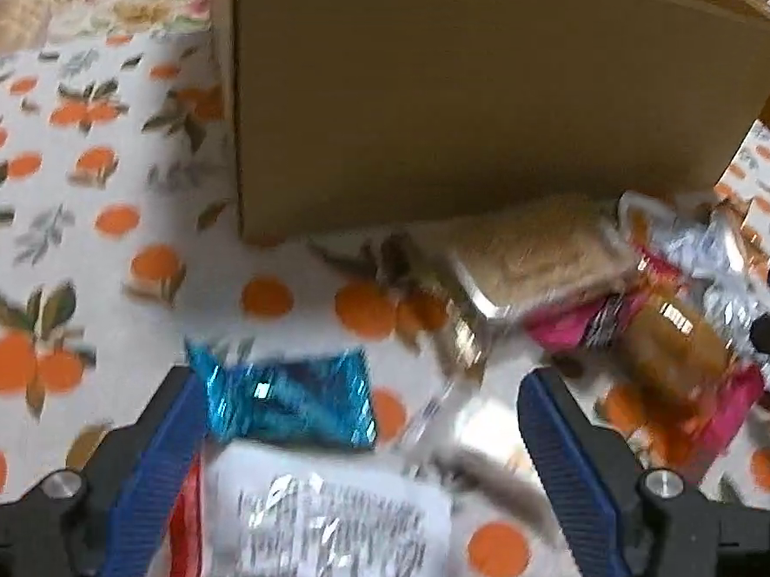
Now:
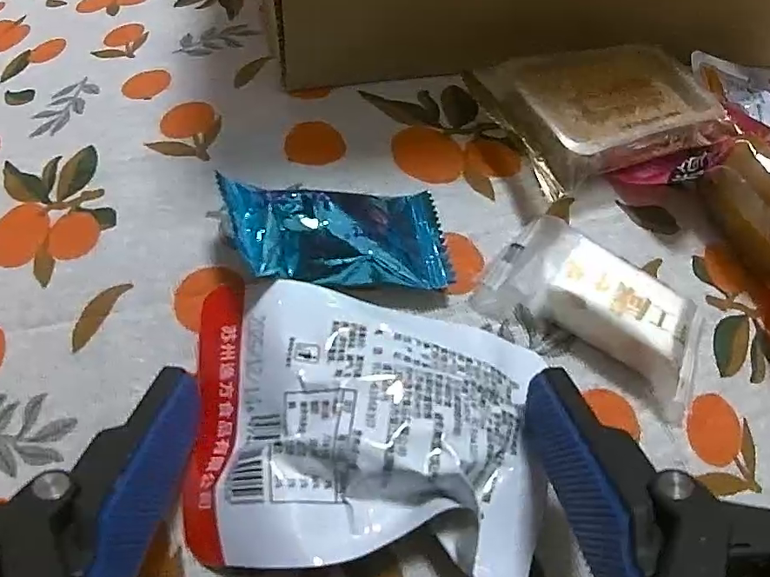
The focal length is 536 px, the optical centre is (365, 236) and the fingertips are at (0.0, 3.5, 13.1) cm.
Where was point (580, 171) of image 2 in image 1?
[498, 331]
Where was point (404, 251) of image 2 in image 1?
[338, 409]
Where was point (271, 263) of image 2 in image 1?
[228, 425]
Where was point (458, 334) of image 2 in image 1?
[377, 480]
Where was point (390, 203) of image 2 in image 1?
[329, 364]
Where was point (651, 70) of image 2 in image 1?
[574, 226]
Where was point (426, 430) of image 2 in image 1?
[346, 563]
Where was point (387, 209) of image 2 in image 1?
[326, 370]
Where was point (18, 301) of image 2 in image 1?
[14, 429]
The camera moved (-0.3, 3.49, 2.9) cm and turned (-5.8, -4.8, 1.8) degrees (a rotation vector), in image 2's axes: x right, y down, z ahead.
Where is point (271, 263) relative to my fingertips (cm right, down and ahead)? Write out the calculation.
Same point in image 1: (228, 425)
Lens distortion: too large to triangulate
Depth by eye ≈ 12.4 cm
Right of the camera = (x - centre x) × depth / focal length = (271 - 365) × 12.4 / 536 = -2.2 cm
Down from the camera = (y - centre y) × depth / focal length = (263 - 236) × 12.4 / 536 = 0.6 cm
Offset = (right, down, depth) - fingertips = (-2.2, 0.6, 12.4) - (0.0, 3.5, 13.1) = (-2.2, -2.9, -0.7) cm
Between the fingers? no
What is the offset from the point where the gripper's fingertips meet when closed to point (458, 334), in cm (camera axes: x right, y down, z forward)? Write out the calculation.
Same point in image 1: (377, 480)
Lens distortion: too large to triangulate
Depth by eye ≈ 12.4 cm
Right of the camera = (x - centre x) × depth / focal length = (458 - 365) × 12.4 / 536 = 2.2 cm
Down from the camera = (y - centre y) × depth / focal length = (334 - 236) × 12.4 / 536 = 2.3 cm
Offset = (right, down, depth) - fingertips = (2.2, 2.3, 12.4) - (0.0, 3.5, 13.1) = (2.2, -1.2, -0.7) cm
Between the fingers? maybe
